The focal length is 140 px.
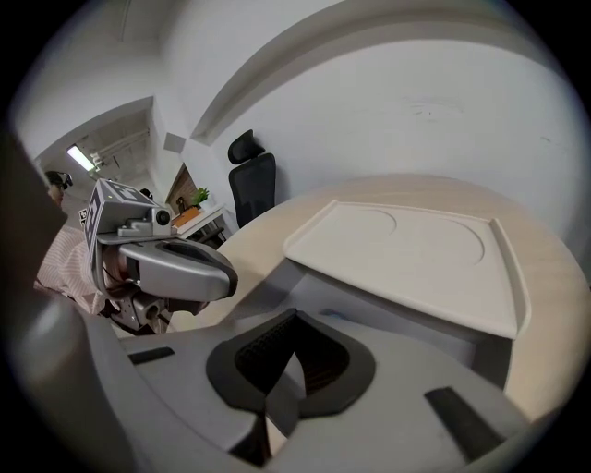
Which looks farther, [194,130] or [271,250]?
[194,130]

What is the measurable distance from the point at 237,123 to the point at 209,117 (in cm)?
27.9

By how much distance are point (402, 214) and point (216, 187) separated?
1.47 metres

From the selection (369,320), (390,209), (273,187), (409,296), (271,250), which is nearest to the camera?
(409,296)

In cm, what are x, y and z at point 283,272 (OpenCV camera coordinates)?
(-1.5, 4.7, 17.9)

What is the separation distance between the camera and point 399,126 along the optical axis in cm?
39.1

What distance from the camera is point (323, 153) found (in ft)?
2.13

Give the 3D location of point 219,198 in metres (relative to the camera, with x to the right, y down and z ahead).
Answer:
(-0.756, -0.383, 1.256)

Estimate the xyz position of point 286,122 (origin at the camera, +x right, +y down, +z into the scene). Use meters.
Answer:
(-0.047, -0.623, 0.631)

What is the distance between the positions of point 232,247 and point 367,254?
1.247ft

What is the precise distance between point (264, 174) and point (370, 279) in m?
0.86

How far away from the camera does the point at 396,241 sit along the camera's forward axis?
0.13 metres

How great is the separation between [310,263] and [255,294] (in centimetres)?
7.4

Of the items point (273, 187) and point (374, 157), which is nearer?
point (374, 157)

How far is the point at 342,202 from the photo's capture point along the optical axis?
0.23 m

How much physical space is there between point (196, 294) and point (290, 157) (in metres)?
0.85

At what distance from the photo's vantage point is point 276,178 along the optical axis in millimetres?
922

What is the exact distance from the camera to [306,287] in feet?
0.64

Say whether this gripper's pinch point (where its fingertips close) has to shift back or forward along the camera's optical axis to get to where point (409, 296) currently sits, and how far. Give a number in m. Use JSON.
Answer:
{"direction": "back", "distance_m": 0.024}

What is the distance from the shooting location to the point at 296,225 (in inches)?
15.35

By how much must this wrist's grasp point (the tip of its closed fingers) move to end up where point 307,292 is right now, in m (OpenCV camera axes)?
(0.024, 0.026, 0.082)

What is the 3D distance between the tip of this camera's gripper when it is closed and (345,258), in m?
0.07

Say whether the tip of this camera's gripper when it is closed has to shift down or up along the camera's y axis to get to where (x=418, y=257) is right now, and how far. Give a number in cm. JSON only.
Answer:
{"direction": "up", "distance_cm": 3.4}

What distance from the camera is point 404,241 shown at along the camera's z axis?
12.5 cm

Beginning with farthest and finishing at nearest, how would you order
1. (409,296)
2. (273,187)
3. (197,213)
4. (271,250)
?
(197,213) > (273,187) > (271,250) > (409,296)

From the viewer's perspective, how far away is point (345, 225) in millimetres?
180

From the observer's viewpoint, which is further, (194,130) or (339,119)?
(194,130)
